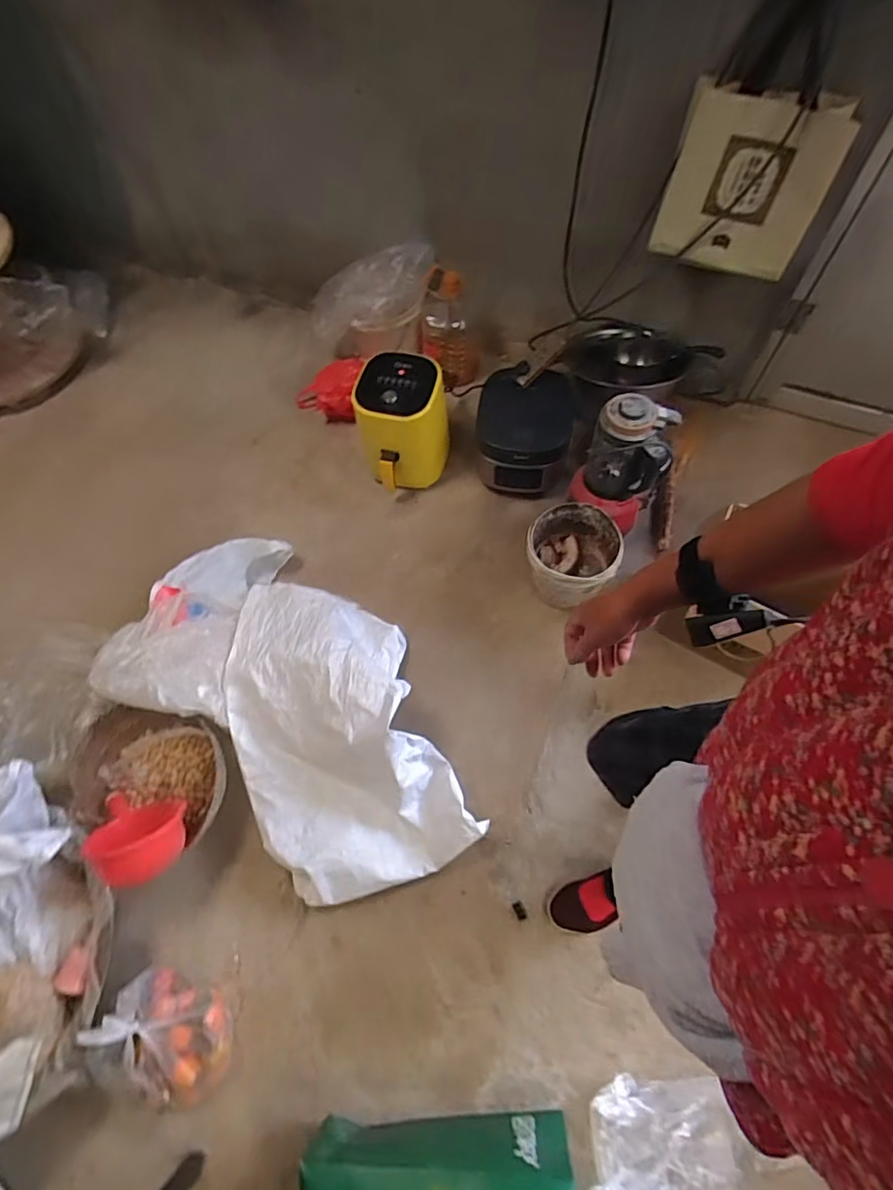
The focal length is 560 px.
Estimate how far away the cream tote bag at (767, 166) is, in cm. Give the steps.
Edge pixels: (784, 92), (727, 274)
Real span ≈ 37.9 cm
Span in pixels = √((784 − 727)² + (274 − 92)²) = 191 px
Depth = focal length × real span ÷ span in pixels = 560 × 37.9 ÷ 191 = 111.1 cm
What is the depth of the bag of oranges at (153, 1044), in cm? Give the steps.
Edge pixels: (75, 1043), (232, 1043)
Real span ≈ 28.7 cm
Span in pixels = 232 − 75 = 157 px
Depth = focal length × real span ÷ span in pixels = 560 × 28.7 ÷ 157 = 102.4 cm
